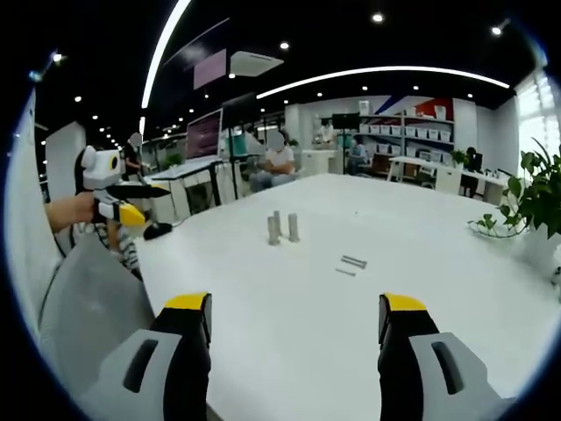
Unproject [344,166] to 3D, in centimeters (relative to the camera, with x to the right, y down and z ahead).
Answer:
(123.0, -106.6, 393.4)

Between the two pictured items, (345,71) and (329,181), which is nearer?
(329,181)

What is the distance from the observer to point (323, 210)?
604mm

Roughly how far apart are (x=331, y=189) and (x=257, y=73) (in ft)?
11.323

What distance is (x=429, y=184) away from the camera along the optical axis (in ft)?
10.967

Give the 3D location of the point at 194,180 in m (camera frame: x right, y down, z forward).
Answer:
(-1.115, -0.392, 1.937)

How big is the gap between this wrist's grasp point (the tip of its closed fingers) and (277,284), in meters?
0.185

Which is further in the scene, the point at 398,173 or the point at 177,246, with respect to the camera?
the point at 398,173

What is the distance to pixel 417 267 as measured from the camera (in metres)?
0.295

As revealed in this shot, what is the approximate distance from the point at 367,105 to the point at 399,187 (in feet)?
16.467

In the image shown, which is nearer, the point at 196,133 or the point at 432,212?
the point at 432,212

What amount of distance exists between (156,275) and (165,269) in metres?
0.027

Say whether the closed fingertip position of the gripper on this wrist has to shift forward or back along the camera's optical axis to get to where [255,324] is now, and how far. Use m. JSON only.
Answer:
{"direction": "forward", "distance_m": 0.095}

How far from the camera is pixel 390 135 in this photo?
4251 mm

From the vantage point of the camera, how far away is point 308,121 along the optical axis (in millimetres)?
5881

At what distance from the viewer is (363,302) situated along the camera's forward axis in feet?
0.802

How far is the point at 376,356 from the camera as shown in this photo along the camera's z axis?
0.155 meters

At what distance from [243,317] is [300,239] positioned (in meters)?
0.242

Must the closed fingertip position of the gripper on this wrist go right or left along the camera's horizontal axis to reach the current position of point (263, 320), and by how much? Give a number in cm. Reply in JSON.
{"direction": "left", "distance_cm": 4.1}

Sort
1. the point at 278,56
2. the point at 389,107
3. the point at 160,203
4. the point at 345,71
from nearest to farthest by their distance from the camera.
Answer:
the point at 160,203 < the point at 278,56 < the point at 345,71 < the point at 389,107

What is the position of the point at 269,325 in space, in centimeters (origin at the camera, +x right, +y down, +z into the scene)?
(-2.8, 15.2, 21.9)

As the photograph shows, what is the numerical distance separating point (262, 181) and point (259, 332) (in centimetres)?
220.5

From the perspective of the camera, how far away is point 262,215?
0.601m

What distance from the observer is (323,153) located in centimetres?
361.4

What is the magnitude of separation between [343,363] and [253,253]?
0.940 feet

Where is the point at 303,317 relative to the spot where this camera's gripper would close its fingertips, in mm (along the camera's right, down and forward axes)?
(15, 83, 107)

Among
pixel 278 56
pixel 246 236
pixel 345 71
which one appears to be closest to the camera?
pixel 246 236
